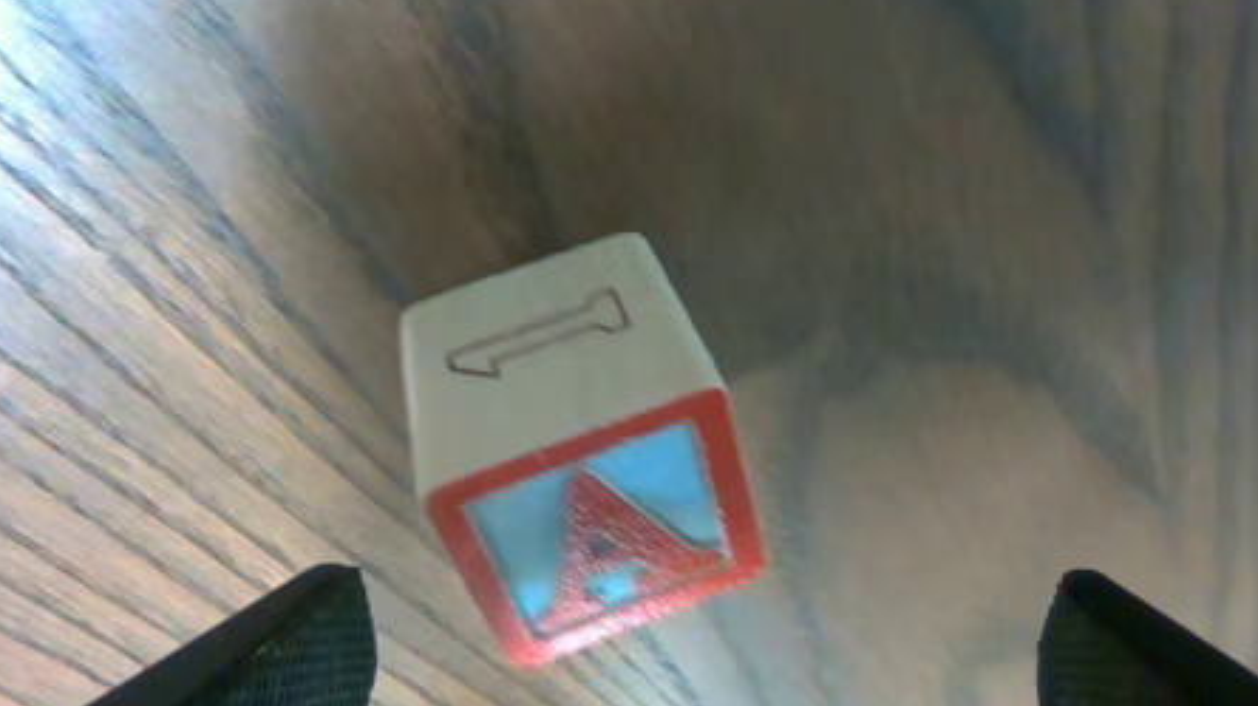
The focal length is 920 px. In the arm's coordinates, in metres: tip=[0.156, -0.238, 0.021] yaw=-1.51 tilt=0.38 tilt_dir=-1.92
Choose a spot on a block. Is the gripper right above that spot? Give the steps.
Block: pixel (582, 477)
Spot straight below the gripper: (683, 602)
Offset right in the picture ≈ -0.009 m
Offset up in the picture ≈ 0.020 m
Picture right, in the arm's axes = (cos(yaw), sin(yaw)) = (cos(-1.51), sin(-1.51)) = (0.061, -0.998)
Picture up, in the arm's axes = (-sin(yaw), cos(yaw)) = (0.998, 0.061)
Move = offset right × picture right + offset up × picture up = -0.009 × (0.061, -0.998) + 0.020 × (0.998, 0.061) = (0.019, 0.010) m
Target = tip + move = (0.156, -0.238) + (0.019, 0.010) = (0.175, -0.228) m
Distance to move = √(0.019² + 0.010²) = 0.021 m
Lined up (within 0.02 m)? 0.021 ≥ 0.02, so no
